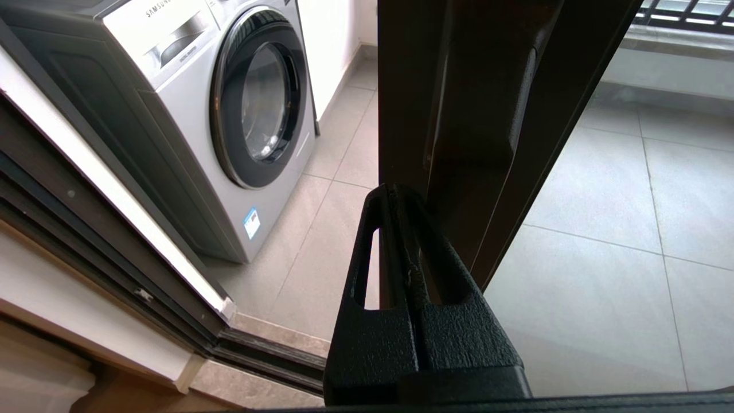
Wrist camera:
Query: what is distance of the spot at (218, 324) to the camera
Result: Looks like 1123 millimeters.
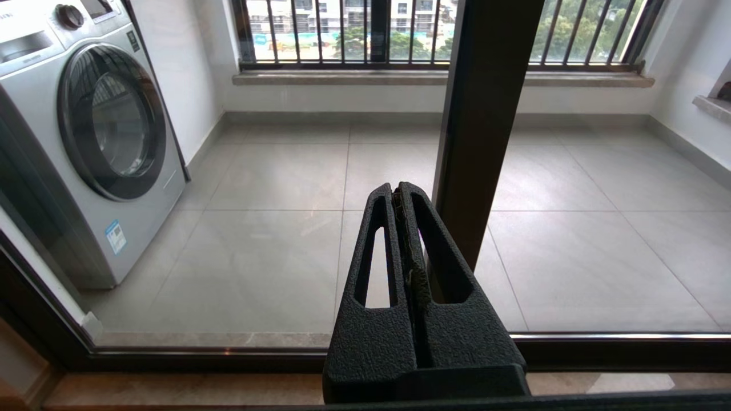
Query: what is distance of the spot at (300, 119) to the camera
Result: Looks like 2251 millimeters.
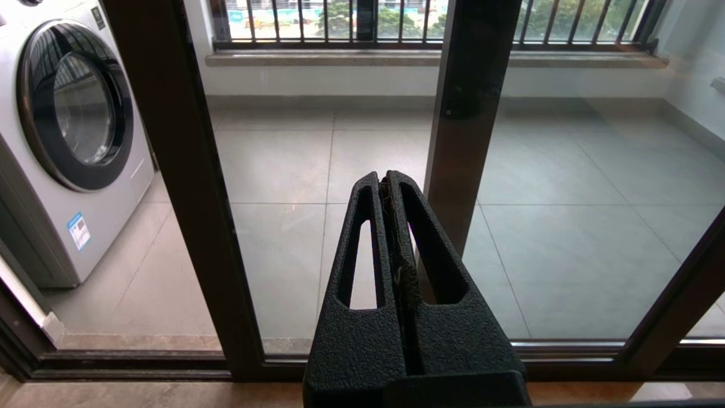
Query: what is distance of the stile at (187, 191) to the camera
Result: Looks like 622 millimeters.
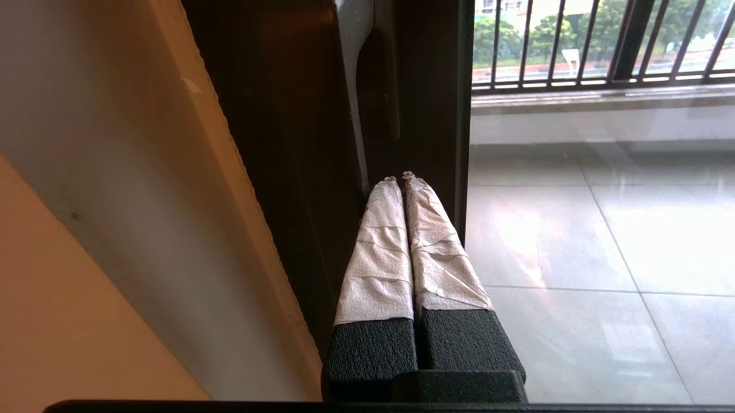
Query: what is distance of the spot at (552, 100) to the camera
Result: Looks like 1745 millimeters.
